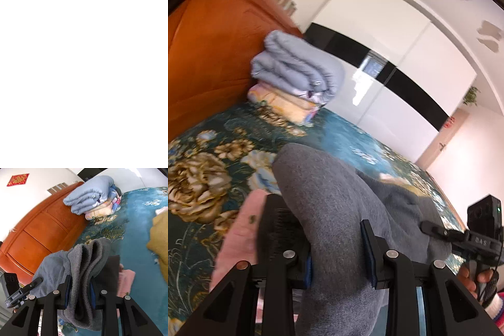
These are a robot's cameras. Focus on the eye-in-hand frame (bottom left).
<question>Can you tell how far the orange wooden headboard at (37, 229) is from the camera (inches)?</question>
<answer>It's roughly 25.3 in from the lens.</answer>
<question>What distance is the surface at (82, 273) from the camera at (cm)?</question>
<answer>10.8 cm from the camera.</answer>
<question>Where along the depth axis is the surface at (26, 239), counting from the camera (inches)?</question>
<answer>Roughly 22.7 in.</answer>
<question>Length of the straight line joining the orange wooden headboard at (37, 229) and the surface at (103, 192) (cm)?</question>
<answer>Close to 68.6 cm.</answer>
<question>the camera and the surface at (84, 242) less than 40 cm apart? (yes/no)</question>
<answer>No</answer>
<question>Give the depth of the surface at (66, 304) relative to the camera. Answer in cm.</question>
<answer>6.6 cm.</answer>
